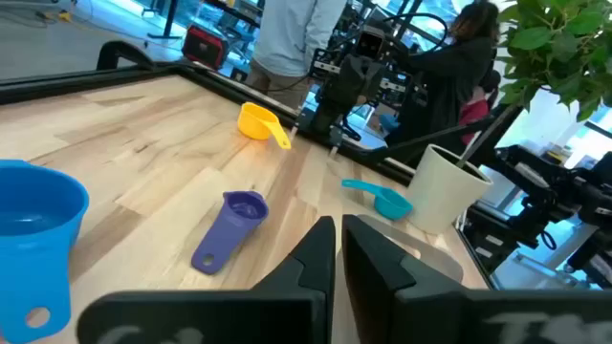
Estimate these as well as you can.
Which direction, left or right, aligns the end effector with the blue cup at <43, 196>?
left
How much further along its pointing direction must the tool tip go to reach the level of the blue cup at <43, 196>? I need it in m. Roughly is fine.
0.13 metres
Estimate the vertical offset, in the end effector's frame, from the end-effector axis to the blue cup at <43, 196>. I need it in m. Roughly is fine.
down: 0.05 metres
